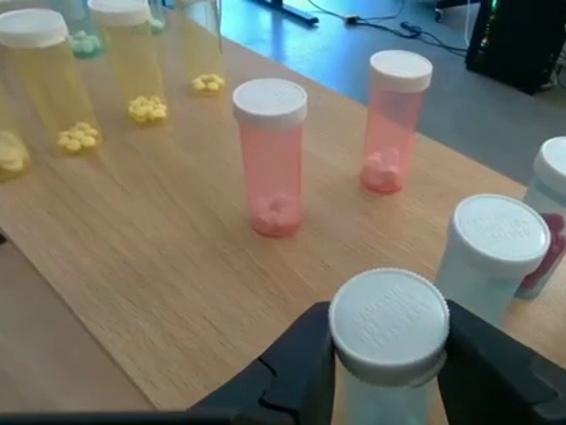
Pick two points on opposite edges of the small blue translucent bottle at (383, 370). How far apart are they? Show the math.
True span ≈ 1.9 cm
Opposite edges: (345, 370), (438, 370)
Apparent span = 438 − 345 = 93 px
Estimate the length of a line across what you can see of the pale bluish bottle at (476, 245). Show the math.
True span ≈ 2.2 cm
Opposite edges: (448, 228), (525, 274)
Apparent span = √((525 − 448)² + (274 − 228)²) = 90 px
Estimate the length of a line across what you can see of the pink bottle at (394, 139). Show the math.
True span ≈ 6.5 cm
Opposite edges: (390, 192), (402, 50)
Apparent span = √((402 − 390)² + (192 − 50)²) = 143 px
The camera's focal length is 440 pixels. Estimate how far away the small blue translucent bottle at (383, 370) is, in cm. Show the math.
Depth = focal length × true span / apparent span = 440 × 1.9 / 93 = 9.0 cm
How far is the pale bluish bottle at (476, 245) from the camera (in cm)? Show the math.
Depth = focal length × true span / apparent span = 440 × 2.2 / 90 = 10.8 cm
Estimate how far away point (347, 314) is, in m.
0.094
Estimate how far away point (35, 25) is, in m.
0.182
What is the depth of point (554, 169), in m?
0.139
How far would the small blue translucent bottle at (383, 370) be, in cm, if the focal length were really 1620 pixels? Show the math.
Depth = focal length × true span / apparent span = 1620 × 1.9 / 93 = 33.1 cm
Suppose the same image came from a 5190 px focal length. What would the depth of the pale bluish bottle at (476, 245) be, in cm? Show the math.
Depth = focal length × true span / apparent span = 5190 × 2.2 / 90 = 126.9 cm
